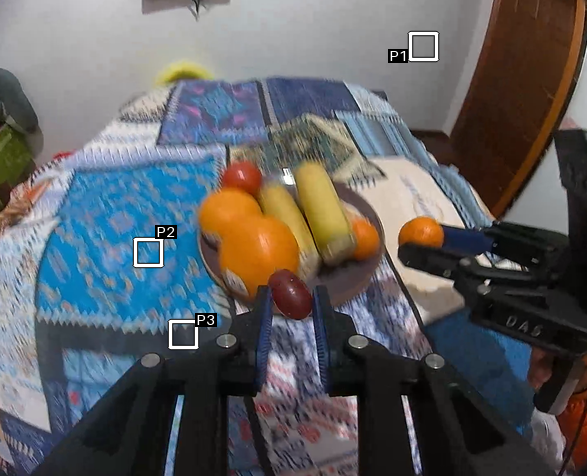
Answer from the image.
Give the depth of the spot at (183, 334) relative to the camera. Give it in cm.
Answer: 18.3
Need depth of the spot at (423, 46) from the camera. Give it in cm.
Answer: 113.7
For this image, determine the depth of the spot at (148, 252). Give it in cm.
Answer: 22.6
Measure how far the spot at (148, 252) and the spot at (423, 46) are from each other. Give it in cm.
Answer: 186.6
